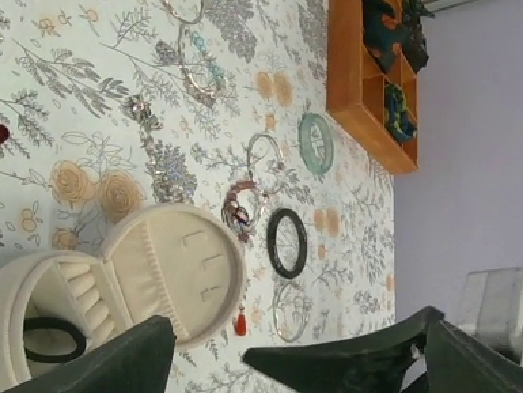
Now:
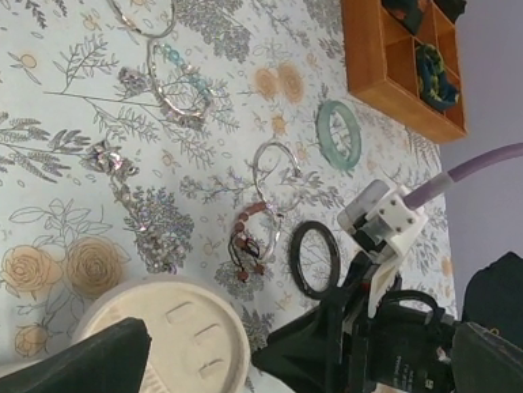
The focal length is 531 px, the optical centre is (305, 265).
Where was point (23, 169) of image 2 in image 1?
[77, 100]
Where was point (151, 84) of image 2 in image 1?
[179, 60]
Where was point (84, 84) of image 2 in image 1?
[130, 46]
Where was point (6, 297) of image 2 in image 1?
[51, 200]
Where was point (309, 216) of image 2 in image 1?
[285, 205]
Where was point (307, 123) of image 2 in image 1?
[292, 126]
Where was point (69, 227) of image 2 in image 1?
[105, 158]
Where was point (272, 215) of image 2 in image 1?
[258, 195]
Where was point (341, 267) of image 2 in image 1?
[307, 256]
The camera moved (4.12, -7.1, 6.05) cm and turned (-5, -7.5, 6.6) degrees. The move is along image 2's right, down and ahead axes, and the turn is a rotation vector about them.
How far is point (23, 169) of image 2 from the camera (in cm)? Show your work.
In image 1: (77, 100)
Lens distortion: small
With the camera's turn undone = (77, 100) rotated by (5, 7.5, -6.6) degrees = (131, 80)
Shift in x = 131 − 23 = 108 px
Pixels from centre = 131 − 305 = -174 px
Depth = (focal length × move right − pixels from centre × move ahead) ÷ shift = (531 × 4.12 − (-174) × 6.05) ÷ 108 = (2187.72 − (-1052.7)) ÷ 108 = 3240.42 ÷ 108 = 30.0 cm
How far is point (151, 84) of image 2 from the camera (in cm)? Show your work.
In image 1: (179, 60)
Lens distortion: small
With the camera's turn undone = (179, 60) rotated by (5, 7.5, -6.6) degrees = (222, 23)
Shift in x = 222 − 151 = 71 px
Pixels from centre = 222 − 305 = -83 px
Depth = (focal length × move right − pixels from centre × move ahead) ÷ shift = (531 × 4.12 − (-83) × 6.05) ÷ 71 = (2187.72 − (-502.15)) ÷ 71 = 2689.87 ÷ 71 = 37.9 cm
